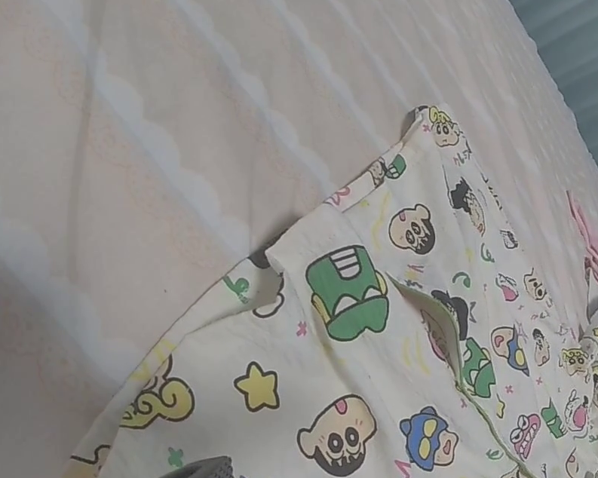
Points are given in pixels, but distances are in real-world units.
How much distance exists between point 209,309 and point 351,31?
269mm

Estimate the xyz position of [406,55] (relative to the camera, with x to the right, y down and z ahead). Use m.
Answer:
(0.101, -0.190, 0.372)

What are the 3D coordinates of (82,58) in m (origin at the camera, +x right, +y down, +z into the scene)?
(-0.104, -0.083, 0.173)

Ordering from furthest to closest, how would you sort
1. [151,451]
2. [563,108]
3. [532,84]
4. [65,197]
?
1. [563,108]
2. [532,84]
3. [65,197]
4. [151,451]

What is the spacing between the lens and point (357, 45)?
0.32m

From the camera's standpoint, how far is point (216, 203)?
0.19 metres

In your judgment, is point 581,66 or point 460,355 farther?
point 581,66

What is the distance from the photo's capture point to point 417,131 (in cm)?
30.9

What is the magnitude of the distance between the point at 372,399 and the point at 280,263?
8.5 centimetres

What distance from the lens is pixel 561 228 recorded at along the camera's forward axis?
543 millimetres

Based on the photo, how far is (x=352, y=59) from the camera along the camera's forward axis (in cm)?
30.7

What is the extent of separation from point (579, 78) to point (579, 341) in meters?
1.20

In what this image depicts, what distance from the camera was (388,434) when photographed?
7.38 inches

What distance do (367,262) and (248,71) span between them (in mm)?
137

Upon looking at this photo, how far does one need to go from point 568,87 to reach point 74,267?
1601 millimetres

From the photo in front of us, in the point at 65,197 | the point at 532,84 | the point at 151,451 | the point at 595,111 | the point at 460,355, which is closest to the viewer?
the point at 151,451

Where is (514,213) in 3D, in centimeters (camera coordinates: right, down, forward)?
(25.6, -3.4, 42.3)

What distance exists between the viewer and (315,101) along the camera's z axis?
26.2 cm

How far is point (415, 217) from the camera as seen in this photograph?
0.28 metres

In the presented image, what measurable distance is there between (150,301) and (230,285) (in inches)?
1.41

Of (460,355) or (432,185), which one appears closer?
(460,355)

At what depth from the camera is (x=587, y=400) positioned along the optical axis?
1.311 ft

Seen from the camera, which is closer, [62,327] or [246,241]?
[62,327]
